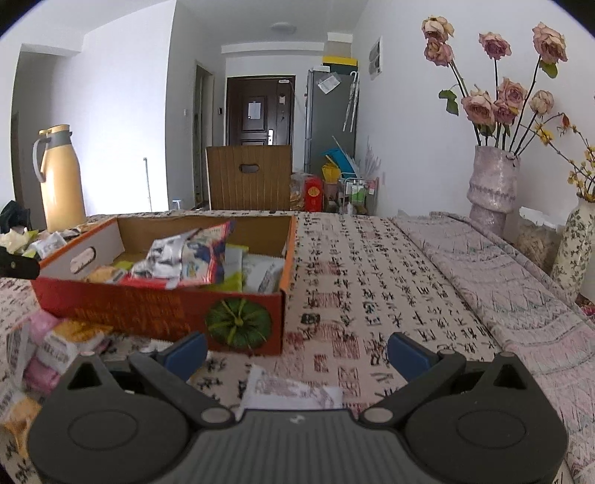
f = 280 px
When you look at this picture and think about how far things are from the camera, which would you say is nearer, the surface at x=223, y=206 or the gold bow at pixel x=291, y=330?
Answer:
Gold bow not found
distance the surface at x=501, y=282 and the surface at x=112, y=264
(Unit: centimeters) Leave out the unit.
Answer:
66.0
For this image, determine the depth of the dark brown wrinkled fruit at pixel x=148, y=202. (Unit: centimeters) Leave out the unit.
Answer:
Not in the image
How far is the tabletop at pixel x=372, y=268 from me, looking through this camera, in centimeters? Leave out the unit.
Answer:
42.3
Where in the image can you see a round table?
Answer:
Not in the image
